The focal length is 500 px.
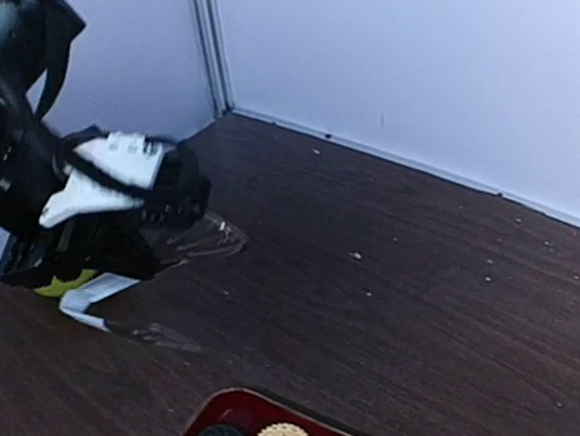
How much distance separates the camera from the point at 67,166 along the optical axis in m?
0.274

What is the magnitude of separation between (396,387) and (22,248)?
305mm

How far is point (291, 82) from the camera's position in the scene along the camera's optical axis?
2.416 feet

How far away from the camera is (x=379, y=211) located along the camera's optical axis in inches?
22.74

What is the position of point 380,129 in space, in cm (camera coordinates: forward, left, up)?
(67.7, -12.3, 12.2)

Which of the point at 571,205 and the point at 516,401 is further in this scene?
the point at 571,205

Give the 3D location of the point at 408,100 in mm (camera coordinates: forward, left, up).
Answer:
(622, -150, 152)

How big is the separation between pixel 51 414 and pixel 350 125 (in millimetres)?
531

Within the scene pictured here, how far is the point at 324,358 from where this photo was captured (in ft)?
1.418

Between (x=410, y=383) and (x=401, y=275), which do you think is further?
(x=401, y=275)

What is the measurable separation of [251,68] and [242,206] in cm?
27.2

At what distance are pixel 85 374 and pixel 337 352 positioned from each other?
0.800 ft

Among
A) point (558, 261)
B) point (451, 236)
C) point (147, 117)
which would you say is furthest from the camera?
point (147, 117)

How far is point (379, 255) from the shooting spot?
0.523 meters

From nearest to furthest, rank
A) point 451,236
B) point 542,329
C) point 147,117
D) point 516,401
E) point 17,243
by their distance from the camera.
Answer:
point 17,243 < point 516,401 < point 542,329 < point 451,236 < point 147,117

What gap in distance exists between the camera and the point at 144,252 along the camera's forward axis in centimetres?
33.0

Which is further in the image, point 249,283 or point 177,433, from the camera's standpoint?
point 249,283

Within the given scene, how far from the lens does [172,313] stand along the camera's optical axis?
494mm

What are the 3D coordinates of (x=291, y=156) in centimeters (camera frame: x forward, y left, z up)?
(69.4, -0.2, 8.5)

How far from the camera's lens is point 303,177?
0.651 metres

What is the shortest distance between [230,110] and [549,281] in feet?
1.961

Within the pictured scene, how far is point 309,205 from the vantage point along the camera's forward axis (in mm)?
602

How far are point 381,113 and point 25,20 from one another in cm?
51.6
